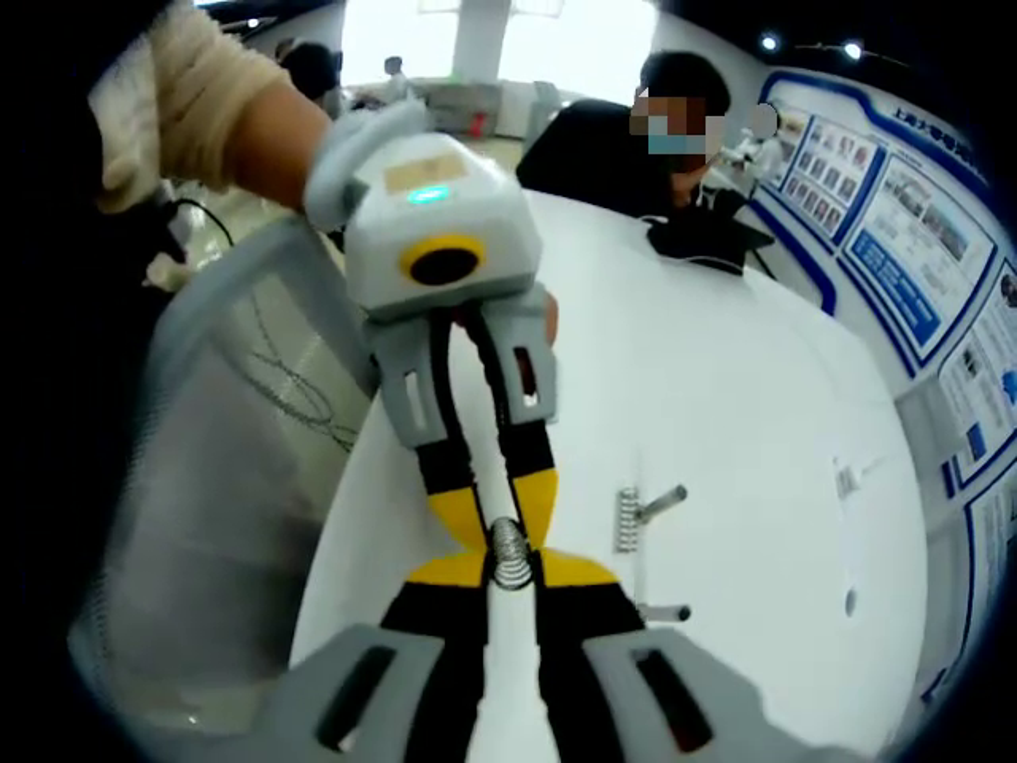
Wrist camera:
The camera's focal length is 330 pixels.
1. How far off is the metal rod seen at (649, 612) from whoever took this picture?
18.1 centimetres.
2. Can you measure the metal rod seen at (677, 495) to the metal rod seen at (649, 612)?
8.7 centimetres.
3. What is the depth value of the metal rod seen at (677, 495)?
19.6 centimetres.
